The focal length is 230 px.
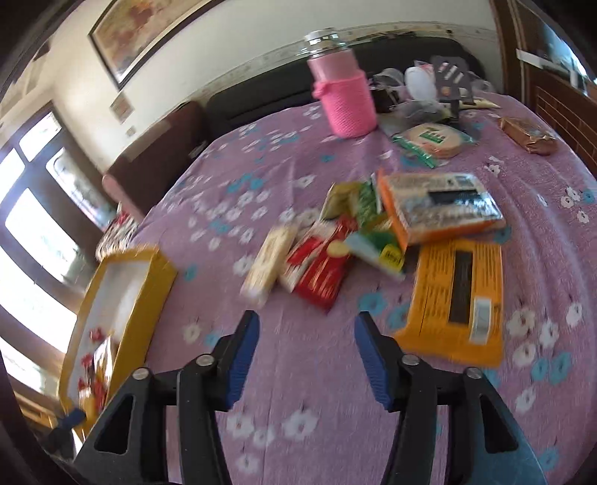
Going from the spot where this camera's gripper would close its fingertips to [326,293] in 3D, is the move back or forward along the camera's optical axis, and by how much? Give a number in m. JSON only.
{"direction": "forward", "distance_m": 0.048}

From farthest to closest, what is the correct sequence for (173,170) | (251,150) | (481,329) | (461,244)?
(173,170), (251,150), (461,244), (481,329)

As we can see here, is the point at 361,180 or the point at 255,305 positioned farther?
the point at 361,180

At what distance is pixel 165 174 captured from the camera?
122.6 centimetres

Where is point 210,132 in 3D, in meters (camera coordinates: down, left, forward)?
(-0.915, 0.693, 1.408)

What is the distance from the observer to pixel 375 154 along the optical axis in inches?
10.64

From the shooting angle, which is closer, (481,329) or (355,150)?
(481,329)

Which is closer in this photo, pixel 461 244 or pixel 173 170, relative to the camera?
pixel 461 244

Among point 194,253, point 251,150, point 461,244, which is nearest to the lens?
point 461,244

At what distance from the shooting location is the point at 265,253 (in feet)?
0.725

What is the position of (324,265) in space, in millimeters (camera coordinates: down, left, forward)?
(6, -16, 186)

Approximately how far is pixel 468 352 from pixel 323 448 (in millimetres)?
115

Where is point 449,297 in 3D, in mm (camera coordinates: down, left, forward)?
(27, -96, 129)

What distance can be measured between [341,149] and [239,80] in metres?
1.565

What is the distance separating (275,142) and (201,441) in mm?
473

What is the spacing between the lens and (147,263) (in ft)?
0.978

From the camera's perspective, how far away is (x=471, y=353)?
0.109 meters

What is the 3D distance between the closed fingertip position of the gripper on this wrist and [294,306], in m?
0.062

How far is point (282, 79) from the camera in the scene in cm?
108.6

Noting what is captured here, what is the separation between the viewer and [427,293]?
0.138m

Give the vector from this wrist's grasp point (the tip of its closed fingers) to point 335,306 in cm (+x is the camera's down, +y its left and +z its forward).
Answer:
(0.3, -2.3, 4.9)

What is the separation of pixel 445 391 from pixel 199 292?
0.819ft

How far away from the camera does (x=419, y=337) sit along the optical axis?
127mm

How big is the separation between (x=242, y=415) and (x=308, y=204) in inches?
8.77

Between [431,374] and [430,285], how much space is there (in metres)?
0.088

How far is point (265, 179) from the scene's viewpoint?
309 millimetres

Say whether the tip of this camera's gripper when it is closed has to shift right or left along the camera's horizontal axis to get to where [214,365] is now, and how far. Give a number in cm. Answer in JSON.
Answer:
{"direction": "left", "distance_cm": 3.3}
